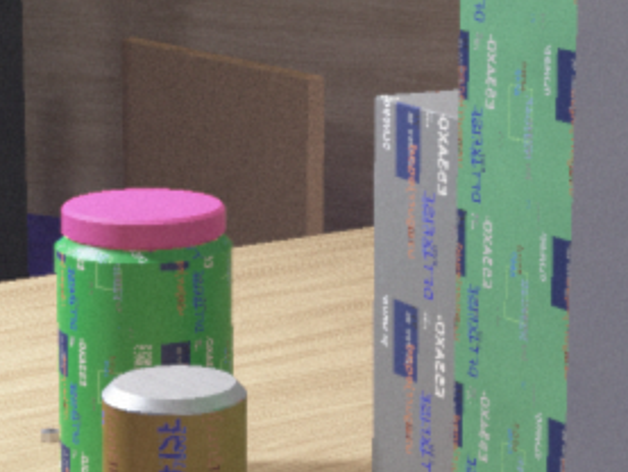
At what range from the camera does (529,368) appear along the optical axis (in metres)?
0.781

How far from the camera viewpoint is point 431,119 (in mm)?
1007

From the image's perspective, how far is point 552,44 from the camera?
29.54 inches

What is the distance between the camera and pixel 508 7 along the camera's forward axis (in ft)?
2.520

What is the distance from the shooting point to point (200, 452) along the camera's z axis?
0.828m
